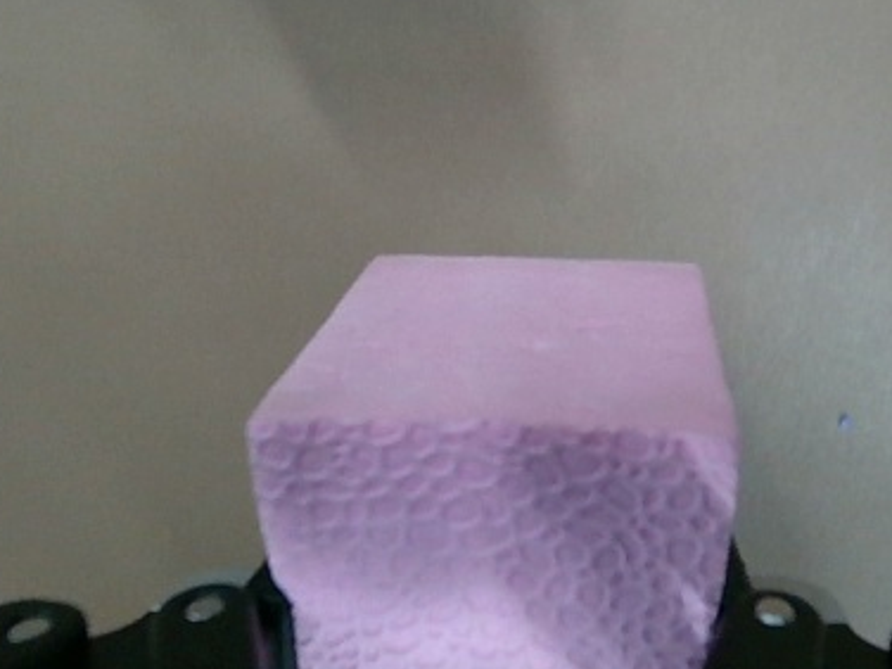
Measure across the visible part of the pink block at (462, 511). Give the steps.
True size ≈ 5.7 cm
Edges: (259, 511), (731, 511)
Size in the image = 731 − 259 = 472 px
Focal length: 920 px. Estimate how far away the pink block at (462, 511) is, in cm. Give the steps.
Distance from the camera = focal length × true size / size in the image = 920 × 5.7 / 472 = 11.1 cm
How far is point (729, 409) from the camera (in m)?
0.109
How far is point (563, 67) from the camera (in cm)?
27.7
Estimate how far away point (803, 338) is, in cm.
30.0
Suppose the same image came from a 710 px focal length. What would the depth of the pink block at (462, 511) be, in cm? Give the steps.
Distance from the camera = focal length × true size / size in the image = 710 × 5.7 / 472 = 8.6 cm
